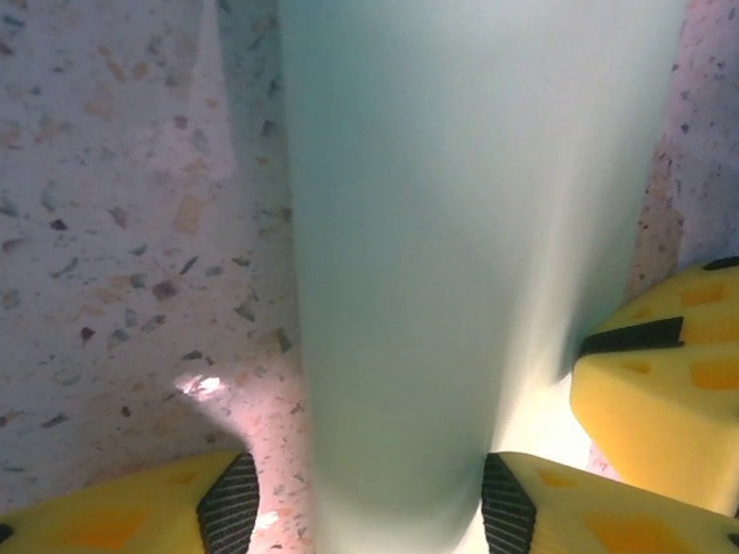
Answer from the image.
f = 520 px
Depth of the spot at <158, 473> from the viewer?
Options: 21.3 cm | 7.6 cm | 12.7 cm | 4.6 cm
7.6 cm
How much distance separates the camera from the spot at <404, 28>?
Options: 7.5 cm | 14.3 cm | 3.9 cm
7.5 cm
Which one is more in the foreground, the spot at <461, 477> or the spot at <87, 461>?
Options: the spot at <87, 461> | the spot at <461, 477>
the spot at <87, 461>
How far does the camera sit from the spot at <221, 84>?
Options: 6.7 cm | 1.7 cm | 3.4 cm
6.7 cm
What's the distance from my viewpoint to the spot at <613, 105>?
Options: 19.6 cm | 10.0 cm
10.0 cm
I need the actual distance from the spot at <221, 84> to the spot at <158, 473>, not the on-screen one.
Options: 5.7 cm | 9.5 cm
5.7 cm
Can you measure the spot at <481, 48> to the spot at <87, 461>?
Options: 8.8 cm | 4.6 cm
8.8 cm
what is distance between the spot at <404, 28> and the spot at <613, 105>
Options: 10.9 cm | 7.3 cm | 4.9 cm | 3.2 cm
4.9 cm
